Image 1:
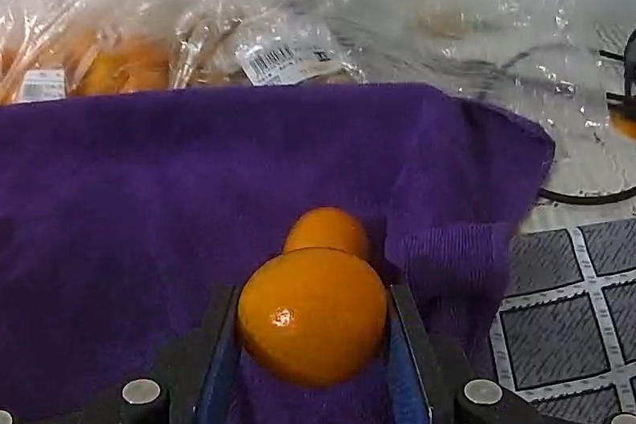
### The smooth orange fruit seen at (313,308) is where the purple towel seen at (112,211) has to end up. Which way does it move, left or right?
Right.

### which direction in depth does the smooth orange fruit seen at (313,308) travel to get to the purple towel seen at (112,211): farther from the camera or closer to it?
Farther.

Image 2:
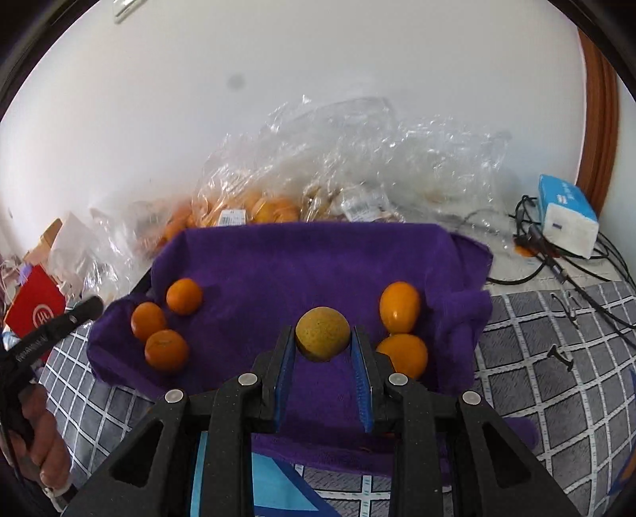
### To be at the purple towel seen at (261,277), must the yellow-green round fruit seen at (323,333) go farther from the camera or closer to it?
Farther.

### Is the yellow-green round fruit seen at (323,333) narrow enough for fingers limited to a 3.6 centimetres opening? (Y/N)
Y.

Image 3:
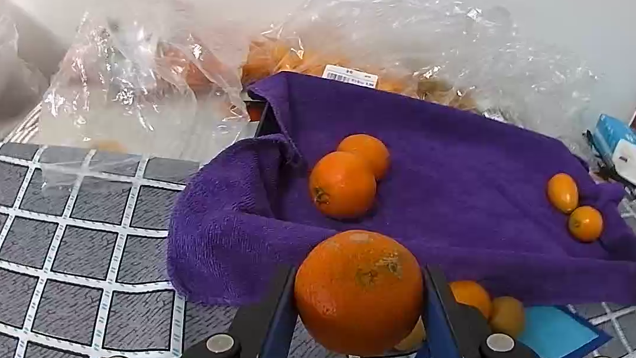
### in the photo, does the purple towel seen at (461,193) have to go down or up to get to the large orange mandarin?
Down.

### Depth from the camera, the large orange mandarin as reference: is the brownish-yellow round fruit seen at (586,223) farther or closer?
Farther.

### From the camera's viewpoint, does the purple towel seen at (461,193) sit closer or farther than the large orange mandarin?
Farther.

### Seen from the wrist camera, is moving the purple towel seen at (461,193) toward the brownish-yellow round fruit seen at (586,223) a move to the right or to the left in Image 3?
Right.

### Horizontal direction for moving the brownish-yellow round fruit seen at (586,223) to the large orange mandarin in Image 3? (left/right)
Left.

